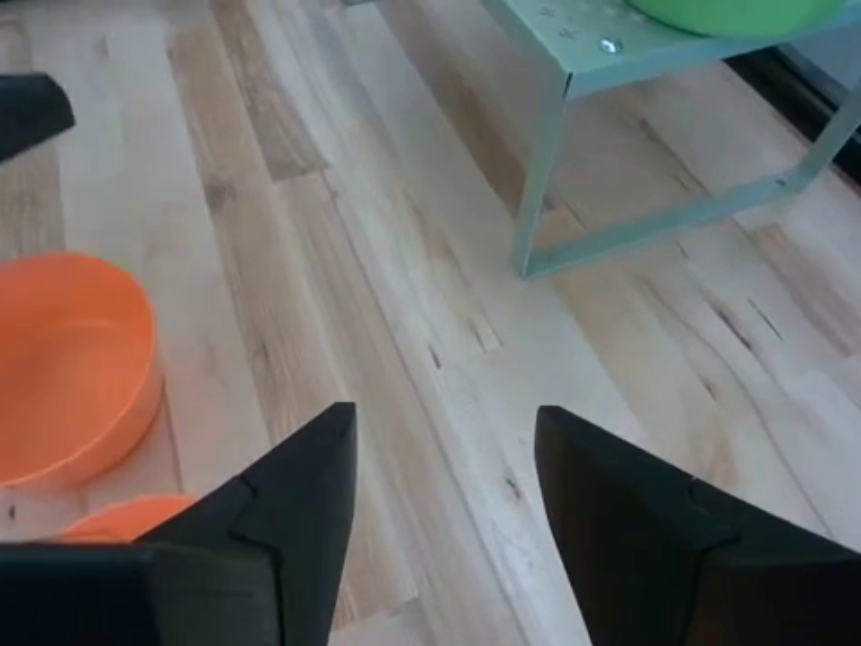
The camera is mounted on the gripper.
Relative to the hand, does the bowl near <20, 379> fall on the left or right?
left
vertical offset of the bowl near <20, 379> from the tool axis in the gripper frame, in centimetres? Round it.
down: 7
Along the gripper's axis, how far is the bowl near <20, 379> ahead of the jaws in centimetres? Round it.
17
